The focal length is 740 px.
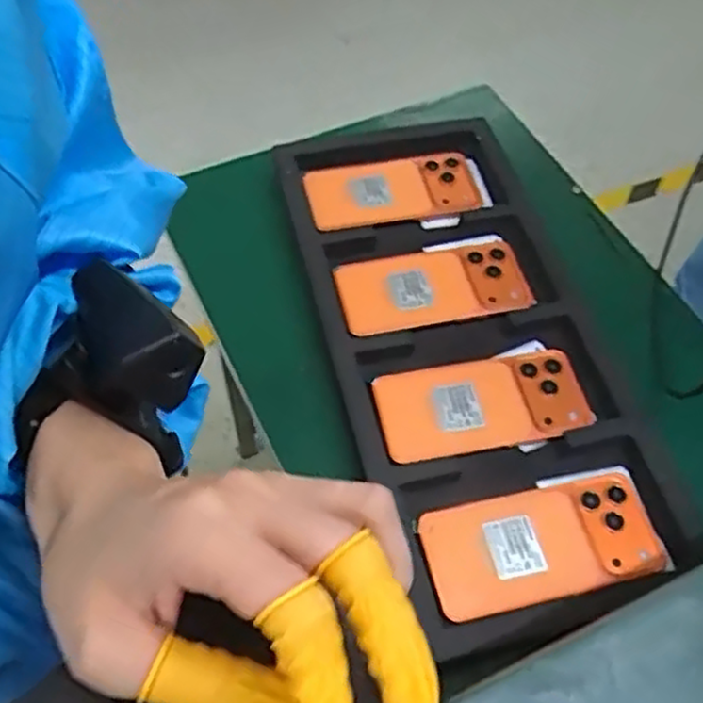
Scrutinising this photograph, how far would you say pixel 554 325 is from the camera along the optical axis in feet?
1.996

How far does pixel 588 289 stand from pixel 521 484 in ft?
0.613

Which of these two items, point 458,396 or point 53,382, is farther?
point 458,396

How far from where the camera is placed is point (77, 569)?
23.0 centimetres

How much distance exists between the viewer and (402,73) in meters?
1.574

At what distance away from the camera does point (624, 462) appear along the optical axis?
548mm

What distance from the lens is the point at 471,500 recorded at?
52.7 cm

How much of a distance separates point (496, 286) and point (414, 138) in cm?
18.8

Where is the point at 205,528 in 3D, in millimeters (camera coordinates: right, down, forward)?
(-42, 51, 213)

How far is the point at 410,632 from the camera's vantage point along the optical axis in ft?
0.675

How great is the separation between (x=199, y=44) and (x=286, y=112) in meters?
0.256

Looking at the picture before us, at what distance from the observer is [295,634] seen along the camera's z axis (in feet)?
0.640

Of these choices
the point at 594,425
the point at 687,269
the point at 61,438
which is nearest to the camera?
the point at 61,438

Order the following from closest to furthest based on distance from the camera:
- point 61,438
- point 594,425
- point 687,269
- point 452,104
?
point 61,438 → point 594,425 → point 452,104 → point 687,269

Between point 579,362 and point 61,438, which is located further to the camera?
point 579,362

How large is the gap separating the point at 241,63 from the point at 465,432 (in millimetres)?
1428

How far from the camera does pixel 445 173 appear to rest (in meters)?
0.697

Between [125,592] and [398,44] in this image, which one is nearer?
[125,592]

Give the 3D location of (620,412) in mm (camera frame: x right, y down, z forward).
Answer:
(206, 47, 565)

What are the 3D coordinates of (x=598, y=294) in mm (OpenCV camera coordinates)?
(209, -48, 624)

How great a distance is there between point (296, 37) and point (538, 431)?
1379mm

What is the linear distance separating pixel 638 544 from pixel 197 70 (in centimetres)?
160.2

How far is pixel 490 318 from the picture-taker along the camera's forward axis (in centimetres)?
61.5
